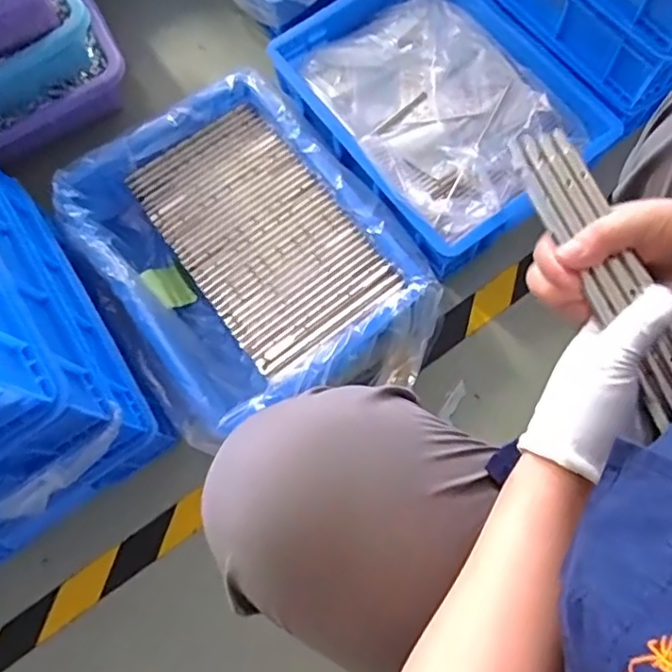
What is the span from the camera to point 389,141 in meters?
0.790

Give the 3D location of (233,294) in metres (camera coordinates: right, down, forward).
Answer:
(-0.130, -0.054, 0.758)

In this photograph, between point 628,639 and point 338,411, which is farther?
point 338,411

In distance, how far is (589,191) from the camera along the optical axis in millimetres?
343

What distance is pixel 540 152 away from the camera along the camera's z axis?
35.1 centimetres

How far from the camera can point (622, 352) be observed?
29.8 centimetres

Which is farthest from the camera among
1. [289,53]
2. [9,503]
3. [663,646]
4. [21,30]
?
[289,53]

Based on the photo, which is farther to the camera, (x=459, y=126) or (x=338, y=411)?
(x=459, y=126)

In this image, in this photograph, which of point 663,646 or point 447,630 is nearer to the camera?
point 663,646

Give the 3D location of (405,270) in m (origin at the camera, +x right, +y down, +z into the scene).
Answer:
(0.085, -0.081, 0.719)

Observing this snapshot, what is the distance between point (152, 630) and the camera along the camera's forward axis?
724mm

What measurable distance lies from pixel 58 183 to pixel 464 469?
2.084ft

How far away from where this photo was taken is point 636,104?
2.428 ft

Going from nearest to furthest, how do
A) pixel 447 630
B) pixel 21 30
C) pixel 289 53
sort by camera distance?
pixel 447 630 < pixel 21 30 < pixel 289 53

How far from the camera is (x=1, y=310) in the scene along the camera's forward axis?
1.604 feet

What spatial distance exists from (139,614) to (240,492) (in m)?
0.493

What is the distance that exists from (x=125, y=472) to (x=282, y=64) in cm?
57.4

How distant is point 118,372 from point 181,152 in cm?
32.4

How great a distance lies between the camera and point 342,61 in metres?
0.839

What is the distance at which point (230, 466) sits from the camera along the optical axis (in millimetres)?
352

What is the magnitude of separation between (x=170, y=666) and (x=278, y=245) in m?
0.512

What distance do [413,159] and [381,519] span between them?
1.899ft

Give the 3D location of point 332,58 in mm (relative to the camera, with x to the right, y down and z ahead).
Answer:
(-5, -406, 846)
